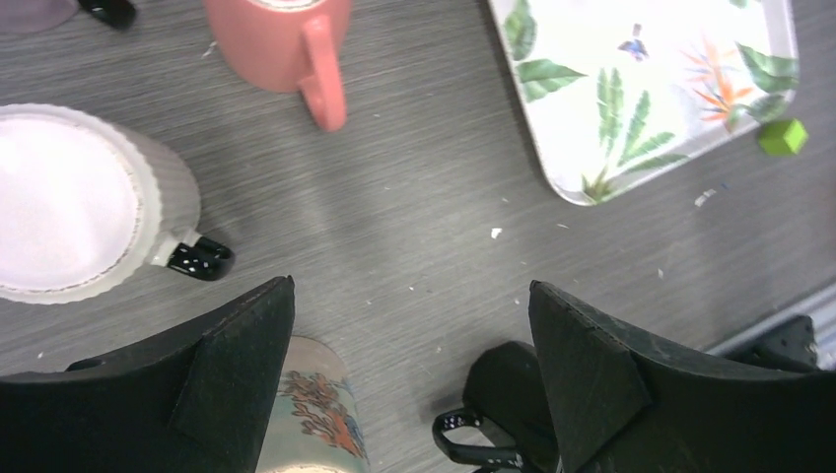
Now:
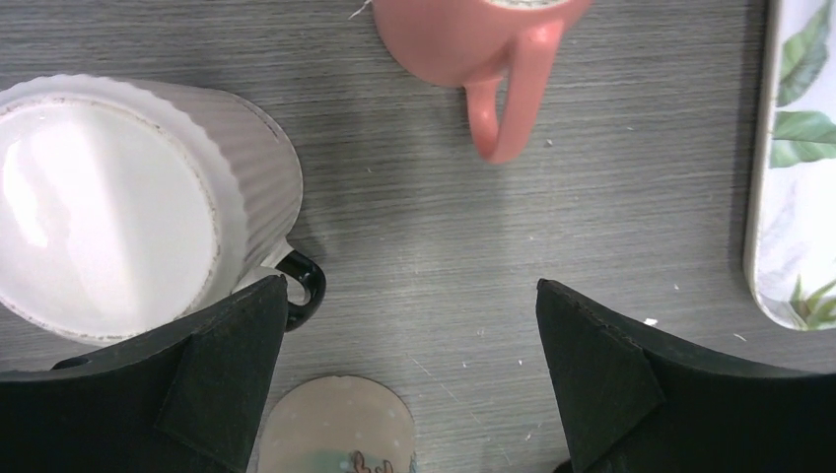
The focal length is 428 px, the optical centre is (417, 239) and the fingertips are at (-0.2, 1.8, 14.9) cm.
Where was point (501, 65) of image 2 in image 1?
[307, 56]
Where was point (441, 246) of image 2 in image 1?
[320, 211]
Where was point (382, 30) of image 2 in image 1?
[227, 60]
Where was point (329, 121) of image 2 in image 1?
[207, 135]
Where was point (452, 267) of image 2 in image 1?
[334, 225]
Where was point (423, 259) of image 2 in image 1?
[309, 225]
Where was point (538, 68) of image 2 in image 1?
[324, 49]
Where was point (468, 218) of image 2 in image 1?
[335, 184]
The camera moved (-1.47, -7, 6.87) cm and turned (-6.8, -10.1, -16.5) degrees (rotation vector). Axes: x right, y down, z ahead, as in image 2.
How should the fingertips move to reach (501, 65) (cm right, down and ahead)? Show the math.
Same point in image 1: (307, 56)
Lens distortion: small
With the camera's turn undone = (307, 56) rotated by (6.8, 10.1, 16.5) degrees = (445, -17)
Shift in y = -17 − 65 = -82 px
Pixels from centre = -17 − 239 = -256 px
Depth = (focal length × move down − pixels from centre × move ahead) / shift = (428 × (-7) − (-256) × 6.87) / (-82) = (-2996 − (-1758.72)) / (-82) = -1237.28 / (-82) = 15.1 cm
Right of the camera = (x − centre x) × depth / focal length = (501 − 417) × 15.1 / 428 = 3.0 cm
Down from the camera = (y − centre y) × depth / focal length = (65 − 239) × 15.1 / 428 = -6.1 cm
Offset = (right, down, depth) − fingertips = (3.0, -6.1, 15.1) − (-0.2, 1.8, 14.9) = (3.2, -7.9, 0.2) cm
Between the fingers? no
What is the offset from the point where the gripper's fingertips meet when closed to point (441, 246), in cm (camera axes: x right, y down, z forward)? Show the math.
Same point in image 1: (320, 211)
Lens distortion: small
With the camera's turn undone = (320, 211) rotated by (6.8, 10.1, 16.5) degrees = (414, 145)
Shift in y = 145 − 246 = -101 px
Pixels from centre = 145 − 239 = -94 px
Depth = (focal length × move down − pixels from centre × move ahead) / shift = (428 × (-7) − (-94) × 6.87) / (-101) = (-2996 − (-645.78)) / (-101) = -2350.22 / (-101) = 23.3 cm
Right of the camera = (x − centre x) × depth / focal length = (441 − 417) × 23.3 / 428 = 1.3 cm
Down from the camera = (y − centre y) × depth / focal length = (246 − 239) × 23.3 / 428 = 0.4 cm
Offset = (right, down, depth) − fingertips = (1.3, 0.4, 23.3) − (-0.2, 1.8, 14.9) = (1.5, -1.4, 8.4) cm
Between the fingers? no
